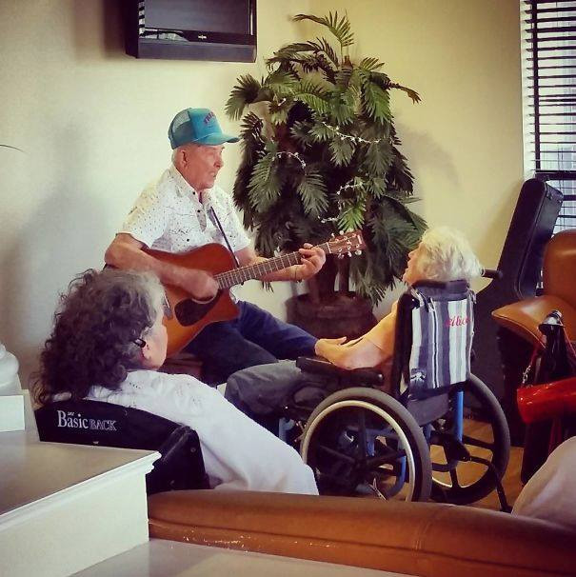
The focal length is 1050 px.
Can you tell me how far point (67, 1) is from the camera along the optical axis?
387 cm

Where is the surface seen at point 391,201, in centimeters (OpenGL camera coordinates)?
(47, 39, -477)

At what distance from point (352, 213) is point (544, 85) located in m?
1.10

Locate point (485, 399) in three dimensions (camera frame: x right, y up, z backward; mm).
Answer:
(612, -345, -3270)

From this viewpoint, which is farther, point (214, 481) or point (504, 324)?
point (504, 324)

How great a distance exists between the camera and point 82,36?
3.93m

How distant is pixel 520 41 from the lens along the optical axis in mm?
4758

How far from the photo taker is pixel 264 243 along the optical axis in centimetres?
464

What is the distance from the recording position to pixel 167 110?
4.34 meters

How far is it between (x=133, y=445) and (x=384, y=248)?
2.76 metres

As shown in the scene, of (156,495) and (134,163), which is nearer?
(156,495)

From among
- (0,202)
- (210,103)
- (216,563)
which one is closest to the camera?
(216,563)

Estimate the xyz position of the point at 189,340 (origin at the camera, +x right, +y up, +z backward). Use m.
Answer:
(-0.33, -0.18, -3.58)

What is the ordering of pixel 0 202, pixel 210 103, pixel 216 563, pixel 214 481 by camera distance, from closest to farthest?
pixel 216 563 < pixel 214 481 < pixel 0 202 < pixel 210 103

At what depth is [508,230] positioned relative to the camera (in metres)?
4.36

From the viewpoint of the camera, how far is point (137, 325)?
86.7 inches

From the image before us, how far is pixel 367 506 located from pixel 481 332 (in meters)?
2.99

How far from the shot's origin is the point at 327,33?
5188mm

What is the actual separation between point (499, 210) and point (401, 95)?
2.39ft

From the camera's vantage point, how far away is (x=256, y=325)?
3783mm

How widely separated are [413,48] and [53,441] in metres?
3.37

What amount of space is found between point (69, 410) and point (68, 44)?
2.14m

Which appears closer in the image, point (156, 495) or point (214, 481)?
point (156, 495)
